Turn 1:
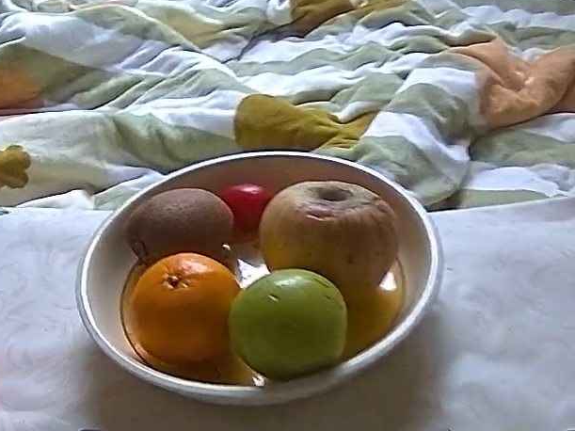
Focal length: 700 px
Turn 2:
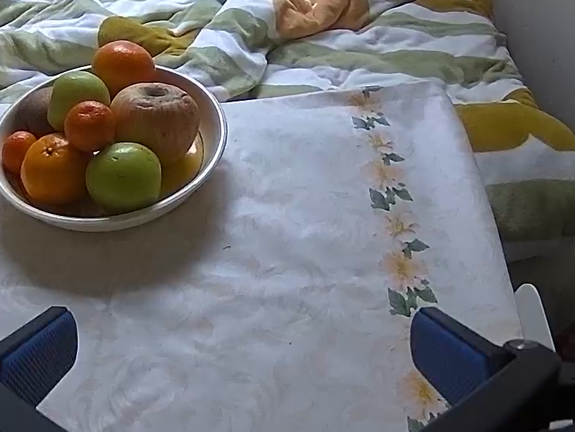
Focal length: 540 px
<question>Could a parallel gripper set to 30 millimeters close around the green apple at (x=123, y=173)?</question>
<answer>Nope</answer>
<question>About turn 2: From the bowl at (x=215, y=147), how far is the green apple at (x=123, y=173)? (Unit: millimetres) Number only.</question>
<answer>87</answer>
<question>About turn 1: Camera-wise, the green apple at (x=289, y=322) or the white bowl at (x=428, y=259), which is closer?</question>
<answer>green apple</answer>
